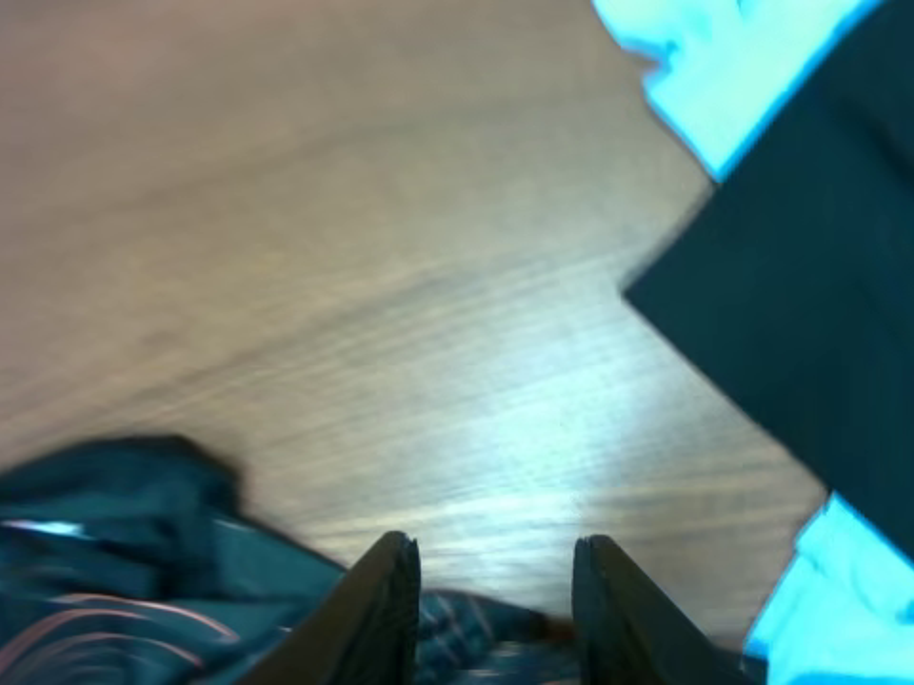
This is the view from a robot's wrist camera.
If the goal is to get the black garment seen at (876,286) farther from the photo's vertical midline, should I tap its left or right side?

left

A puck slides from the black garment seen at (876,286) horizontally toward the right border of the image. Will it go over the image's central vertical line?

no

